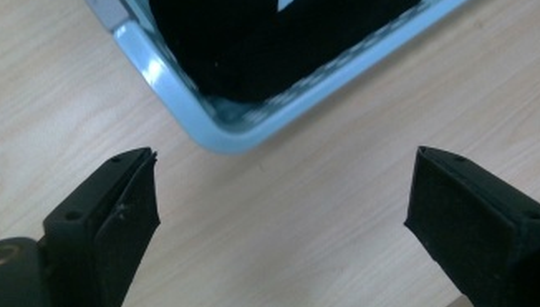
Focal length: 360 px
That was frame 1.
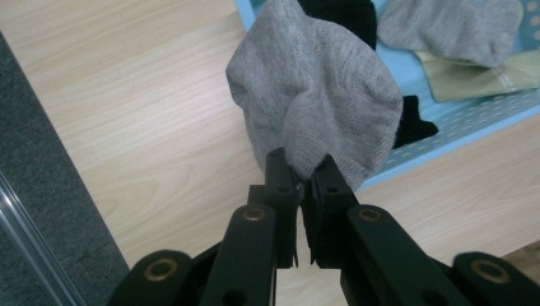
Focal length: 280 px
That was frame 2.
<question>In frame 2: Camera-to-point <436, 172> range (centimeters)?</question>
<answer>31.8 cm</answer>
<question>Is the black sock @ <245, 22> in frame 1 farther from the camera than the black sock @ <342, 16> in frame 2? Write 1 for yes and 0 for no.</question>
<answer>0</answer>
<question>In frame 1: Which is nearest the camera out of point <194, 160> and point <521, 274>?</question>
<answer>point <521, 274></answer>
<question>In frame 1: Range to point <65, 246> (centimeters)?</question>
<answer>6.2 cm</answer>
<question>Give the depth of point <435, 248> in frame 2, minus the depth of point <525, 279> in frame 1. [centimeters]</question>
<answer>26.1 cm</answer>
